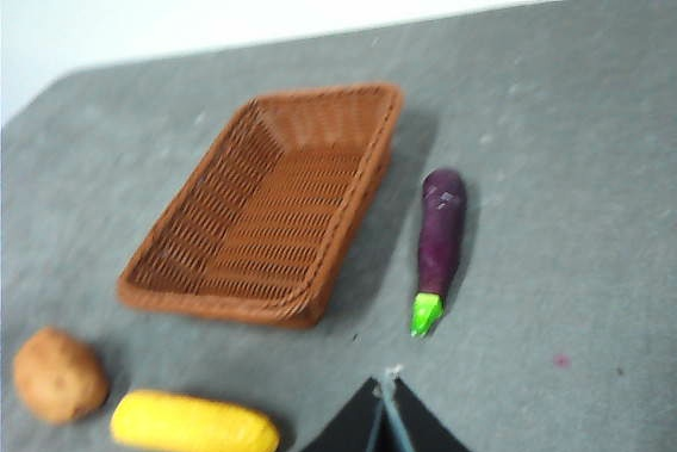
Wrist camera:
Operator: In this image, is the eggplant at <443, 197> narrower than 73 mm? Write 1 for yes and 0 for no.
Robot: 1
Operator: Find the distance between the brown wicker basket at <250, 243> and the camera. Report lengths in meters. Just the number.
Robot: 0.528
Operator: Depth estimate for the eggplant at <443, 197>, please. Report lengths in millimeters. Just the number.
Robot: 447
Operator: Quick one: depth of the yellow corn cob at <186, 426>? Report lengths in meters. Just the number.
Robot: 0.376
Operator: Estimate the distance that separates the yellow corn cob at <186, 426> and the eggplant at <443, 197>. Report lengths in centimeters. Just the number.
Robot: 26.3
